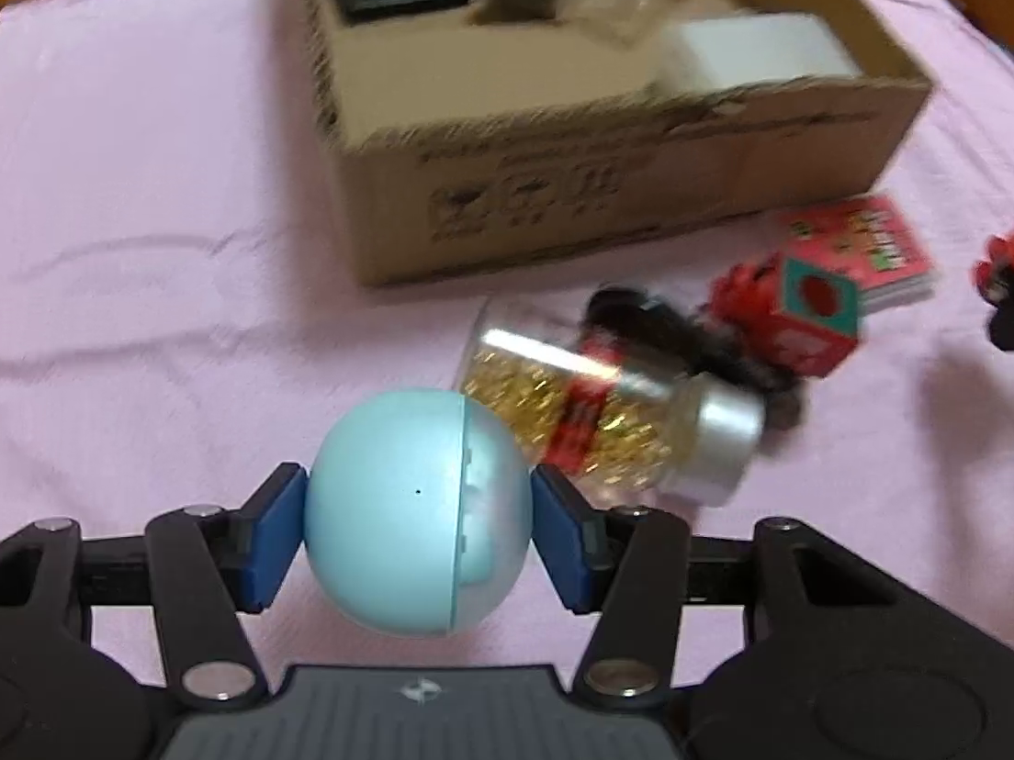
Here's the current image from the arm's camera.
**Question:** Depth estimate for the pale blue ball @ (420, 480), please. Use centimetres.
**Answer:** 13.0 centimetres

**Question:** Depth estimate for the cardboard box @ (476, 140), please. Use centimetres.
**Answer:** 19.7 centimetres

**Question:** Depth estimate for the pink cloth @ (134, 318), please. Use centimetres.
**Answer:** 24.8 centimetres

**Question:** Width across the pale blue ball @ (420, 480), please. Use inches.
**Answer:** 1.8 inches

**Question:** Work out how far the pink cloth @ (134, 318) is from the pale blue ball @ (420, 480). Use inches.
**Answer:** 6.5 inches

